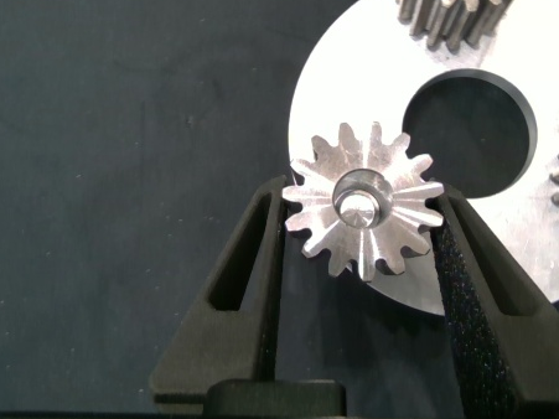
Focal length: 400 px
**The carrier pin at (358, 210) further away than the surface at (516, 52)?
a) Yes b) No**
b

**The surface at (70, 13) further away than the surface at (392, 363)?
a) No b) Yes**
b

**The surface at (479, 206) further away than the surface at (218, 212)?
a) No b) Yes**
a

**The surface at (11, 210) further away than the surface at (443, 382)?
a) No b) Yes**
b

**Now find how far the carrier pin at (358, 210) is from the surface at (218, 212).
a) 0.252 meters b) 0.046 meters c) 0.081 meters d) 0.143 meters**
c

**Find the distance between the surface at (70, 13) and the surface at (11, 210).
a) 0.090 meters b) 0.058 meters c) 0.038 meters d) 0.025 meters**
a

